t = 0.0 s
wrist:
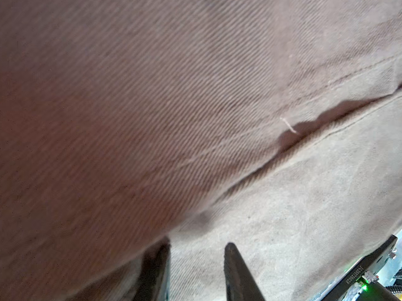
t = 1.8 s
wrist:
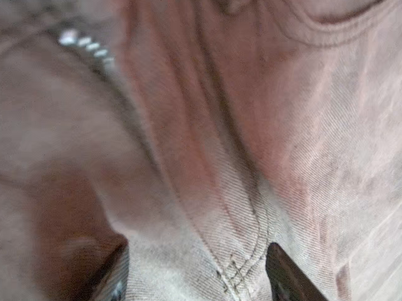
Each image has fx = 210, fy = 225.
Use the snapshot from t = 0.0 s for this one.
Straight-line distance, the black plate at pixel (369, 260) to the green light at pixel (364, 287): 3.8 cm.
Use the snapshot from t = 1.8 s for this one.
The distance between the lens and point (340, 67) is 11.5 cm.
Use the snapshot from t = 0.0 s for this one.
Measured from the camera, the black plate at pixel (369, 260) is 30.3 cm away.
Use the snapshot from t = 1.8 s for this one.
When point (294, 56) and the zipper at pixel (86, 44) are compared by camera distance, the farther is point (294, 56).
